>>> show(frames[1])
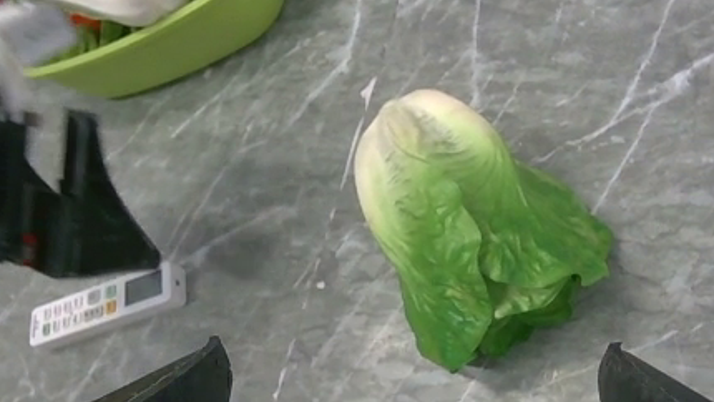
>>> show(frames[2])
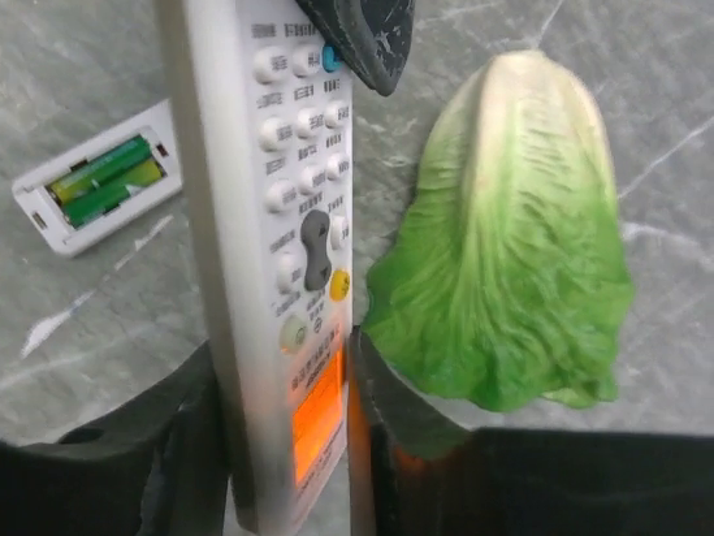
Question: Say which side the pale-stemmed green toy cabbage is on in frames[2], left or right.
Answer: right

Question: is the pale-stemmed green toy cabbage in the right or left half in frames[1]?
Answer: right

